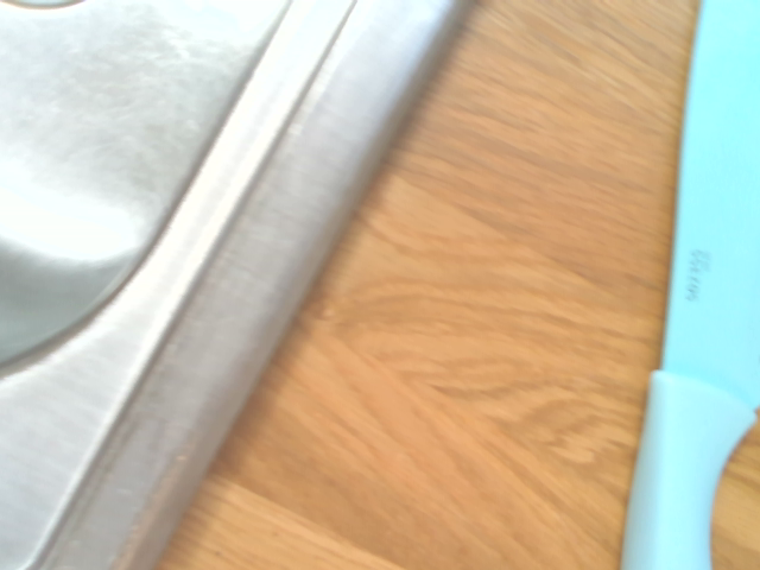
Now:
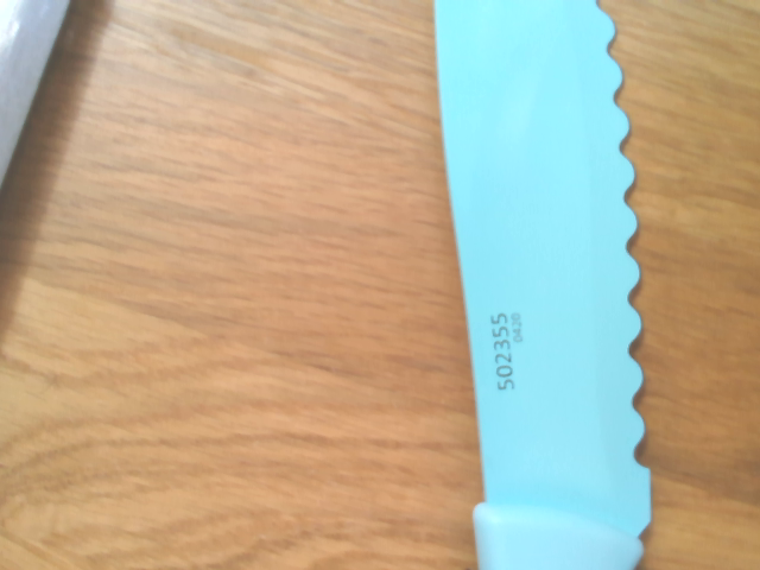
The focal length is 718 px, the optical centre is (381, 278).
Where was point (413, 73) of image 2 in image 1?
[681, 80]
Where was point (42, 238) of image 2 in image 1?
[412, 151]
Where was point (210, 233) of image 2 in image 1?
[524, 168]
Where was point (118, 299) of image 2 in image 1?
[453, 202]
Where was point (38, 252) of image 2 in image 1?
[408, 160]
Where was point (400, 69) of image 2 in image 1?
[676, 77]
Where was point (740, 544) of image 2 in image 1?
out of view
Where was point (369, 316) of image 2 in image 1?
[618, 245]
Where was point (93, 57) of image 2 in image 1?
[469, 28]
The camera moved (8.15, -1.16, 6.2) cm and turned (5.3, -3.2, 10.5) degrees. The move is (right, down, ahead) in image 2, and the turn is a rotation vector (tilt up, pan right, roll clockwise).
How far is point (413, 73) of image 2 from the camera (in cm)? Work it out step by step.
Same point in image 1: (681, 80)
Lens distortion: small
Without the rotation = (681, 80) rotated by (-5.3, 3.2, -10.5) degrees = (685, 91)
Disparity in x = 685 - 413 = 272 px
Pixels from centre = 685 - 381 = 304 px
Depth = (focal length * move right - pixels from centre * move ahead) / disparity = (718 * 8.15 - 304 * 6.2) / 272 = (5851.7 - 1884.8) / 272 = 3966.9 / 272 = 14.6 cm
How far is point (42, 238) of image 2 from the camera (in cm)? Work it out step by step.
Same point in image 1: (412, 151)
Lens distortion: small
Without the rotation = (412, 151) rotated by (-5.3, 3.2, -10.5) degrees = (434, 211)
Disparity in x = 434 - 42 = 392 px
Pixels from centre = 434 - 381 = 53 px
Depth = (focal length * move right - pixels from centre * move ahead) / disparity = (718 * 8.15 - 53 * 6.2) / 392 = (5851.7 - 328.6) / 392 = 5523.1 / 392 = 14.1 cm
